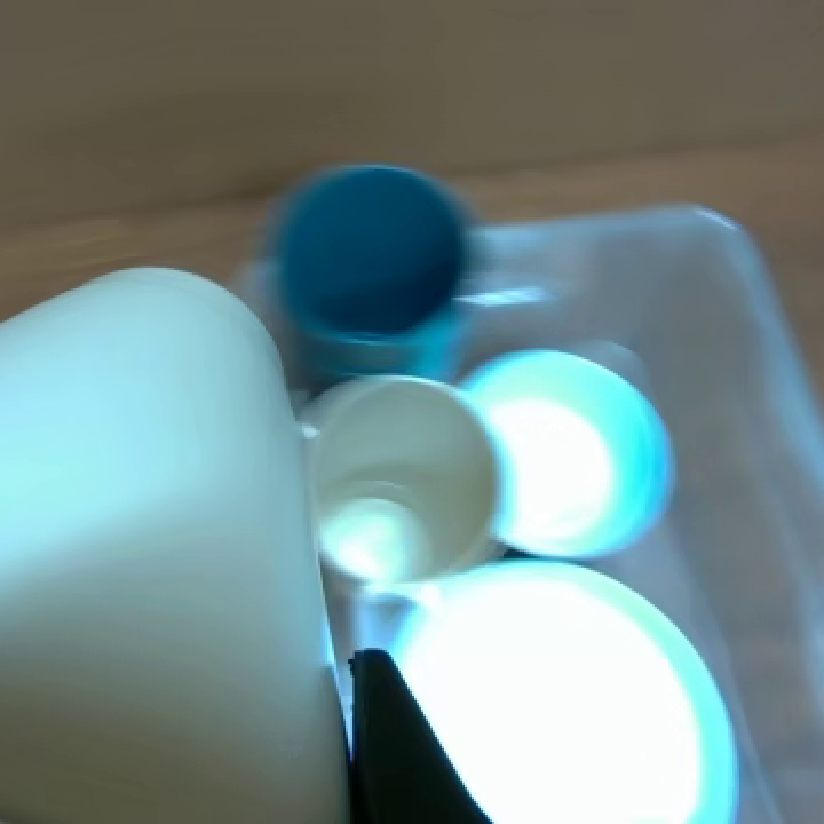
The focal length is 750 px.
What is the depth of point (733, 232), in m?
0.400
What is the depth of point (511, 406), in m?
0.444
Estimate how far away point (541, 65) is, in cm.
50.0
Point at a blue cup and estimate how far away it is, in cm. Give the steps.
Position in the image: (371, 248)
Opposite edges: (367, 165), (375, 373)
Apparent size = sqrt((375 - 367)^2 + (373 - 165)^2) = 208 px
True size ≈ 9.3 cm
Distance from the camera = focal length * true size / apparent size = 750 * 9.3 / 208 = 33.5 cm
